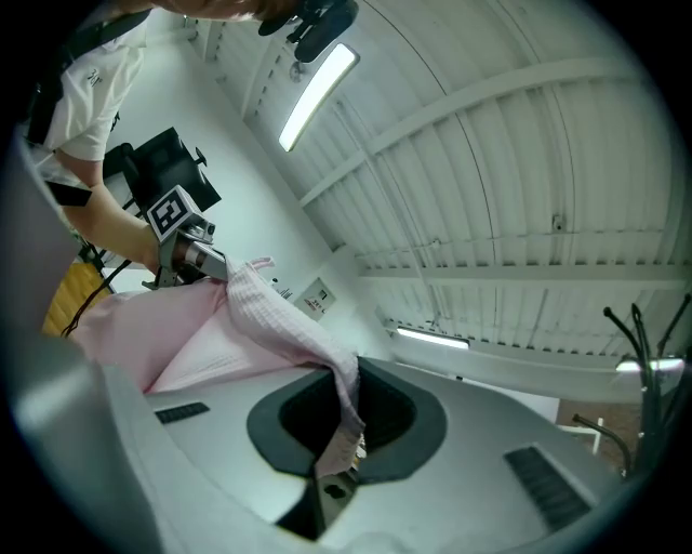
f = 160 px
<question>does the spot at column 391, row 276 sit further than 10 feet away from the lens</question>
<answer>no</answer>
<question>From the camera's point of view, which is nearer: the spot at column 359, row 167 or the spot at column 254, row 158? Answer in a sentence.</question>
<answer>Measured from the camera, the closer of the spot at column 359, row 167 and the spot at column 254, row 158 is the spot at column 359, row 167.</answer>
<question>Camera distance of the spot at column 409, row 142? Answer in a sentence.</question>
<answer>The distance between the lens and the spot at column 409, row 142 is 3.5 feet.</answer>
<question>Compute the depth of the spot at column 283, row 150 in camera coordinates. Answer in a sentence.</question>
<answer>From the lens, the spot at column 283, row 150 is about 6.2 feet away.</answer>
